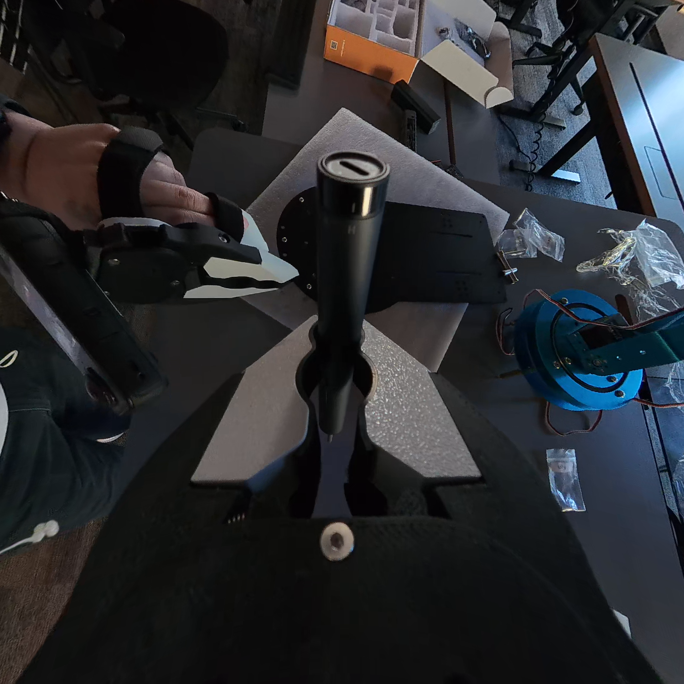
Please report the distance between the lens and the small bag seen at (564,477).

roughly 31.8 cm

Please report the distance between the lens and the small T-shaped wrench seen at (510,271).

roughly 37.2 cm

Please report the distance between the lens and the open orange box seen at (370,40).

roughly 85.3 cm

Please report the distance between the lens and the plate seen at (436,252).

roughly 36.0 cm

